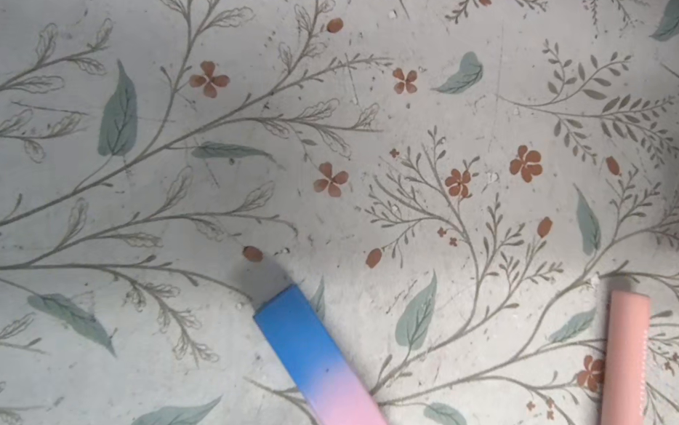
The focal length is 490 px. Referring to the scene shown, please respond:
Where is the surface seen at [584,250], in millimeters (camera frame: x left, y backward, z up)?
(-117, -220, -17)

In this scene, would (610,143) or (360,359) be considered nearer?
(360,359)

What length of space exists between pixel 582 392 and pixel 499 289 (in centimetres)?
5.9

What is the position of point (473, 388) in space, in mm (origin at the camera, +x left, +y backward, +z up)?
(-59, -209, -70)

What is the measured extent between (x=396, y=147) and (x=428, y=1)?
6.7cm

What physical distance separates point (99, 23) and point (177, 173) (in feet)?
0.21

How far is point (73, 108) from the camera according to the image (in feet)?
0.65

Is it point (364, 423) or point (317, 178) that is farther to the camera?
point (317, 178)

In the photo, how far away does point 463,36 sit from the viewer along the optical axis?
220mm

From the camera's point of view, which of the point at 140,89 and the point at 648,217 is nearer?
the point at 140,89

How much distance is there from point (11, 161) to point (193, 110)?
64 millimetres

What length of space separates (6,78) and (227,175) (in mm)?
85

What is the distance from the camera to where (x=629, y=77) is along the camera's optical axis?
0.756 feet

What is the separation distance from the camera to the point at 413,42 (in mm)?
217

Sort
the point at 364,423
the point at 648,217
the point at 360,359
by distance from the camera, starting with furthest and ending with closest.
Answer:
the point at 648,217
the point at 360,359
the point at 364,423

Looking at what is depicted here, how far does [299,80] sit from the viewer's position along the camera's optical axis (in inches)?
8.24

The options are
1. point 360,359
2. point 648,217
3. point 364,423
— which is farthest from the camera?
point 648,217

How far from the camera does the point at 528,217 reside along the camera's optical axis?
21.8 cm

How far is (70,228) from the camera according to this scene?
0.641 ft

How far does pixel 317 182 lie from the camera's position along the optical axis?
20.7 centimetres

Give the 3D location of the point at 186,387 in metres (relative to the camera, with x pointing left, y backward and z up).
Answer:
(0.055, -0.196, -0.060)

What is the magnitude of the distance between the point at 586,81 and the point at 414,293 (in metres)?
0.13

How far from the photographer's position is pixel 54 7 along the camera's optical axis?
200 mm
